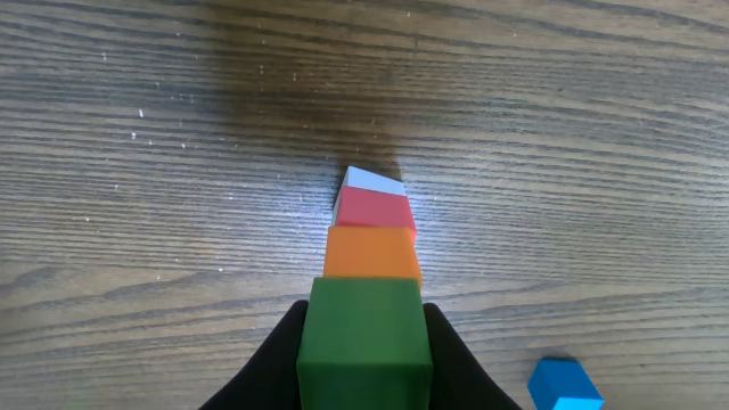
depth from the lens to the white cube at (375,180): 16.1 cm
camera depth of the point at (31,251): 18.1 cm
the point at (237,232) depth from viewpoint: 17.9 cm
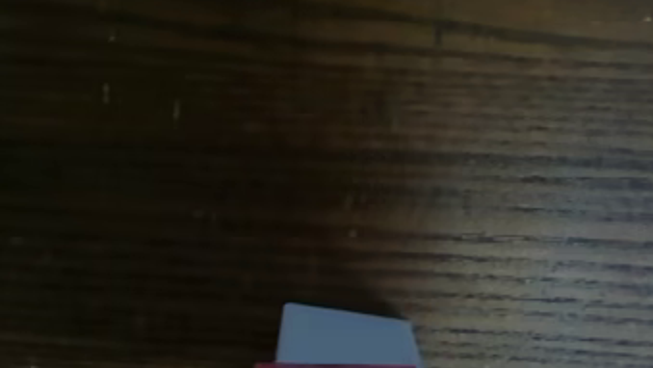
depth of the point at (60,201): 11.9 cm
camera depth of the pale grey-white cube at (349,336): 11.8 cm
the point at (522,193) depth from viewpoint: 12.1 cm
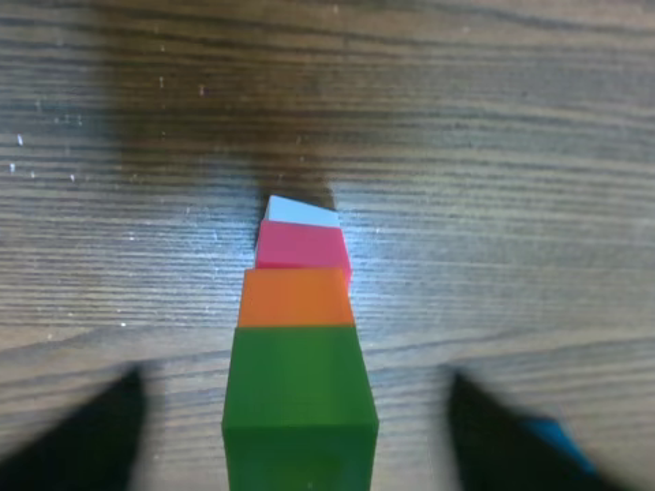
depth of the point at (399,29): 14.3 cm
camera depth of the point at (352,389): 8.0 cm
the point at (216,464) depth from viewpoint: 21.1 cm
